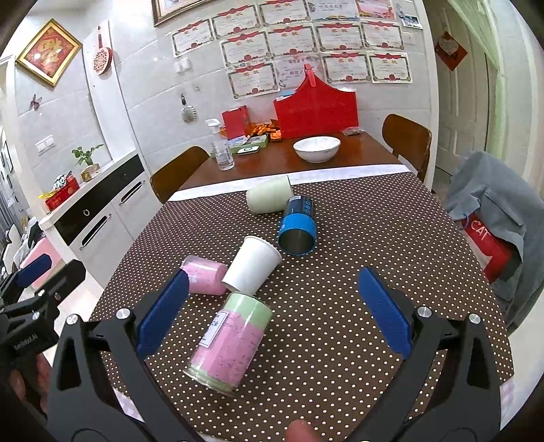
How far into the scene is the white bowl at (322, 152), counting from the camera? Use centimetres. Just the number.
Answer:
65.7
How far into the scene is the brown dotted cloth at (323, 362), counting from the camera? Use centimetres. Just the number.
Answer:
21.2
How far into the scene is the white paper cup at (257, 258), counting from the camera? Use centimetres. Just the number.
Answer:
32.0
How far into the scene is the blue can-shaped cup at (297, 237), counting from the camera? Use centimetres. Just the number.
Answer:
35.8
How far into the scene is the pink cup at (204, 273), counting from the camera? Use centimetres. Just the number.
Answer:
31.6
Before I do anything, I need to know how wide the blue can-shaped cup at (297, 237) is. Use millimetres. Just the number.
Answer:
62
